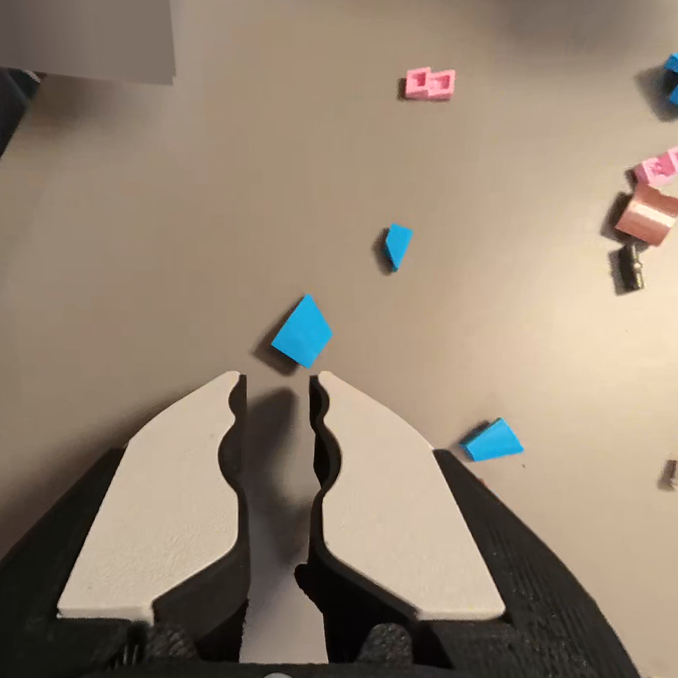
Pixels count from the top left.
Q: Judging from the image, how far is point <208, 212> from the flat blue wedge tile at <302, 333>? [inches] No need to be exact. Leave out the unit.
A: 2
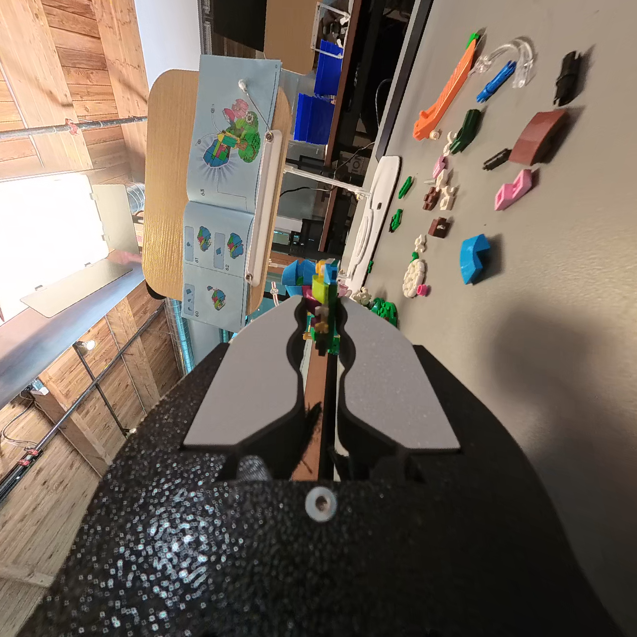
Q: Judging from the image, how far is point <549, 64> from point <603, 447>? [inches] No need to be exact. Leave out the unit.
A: 6
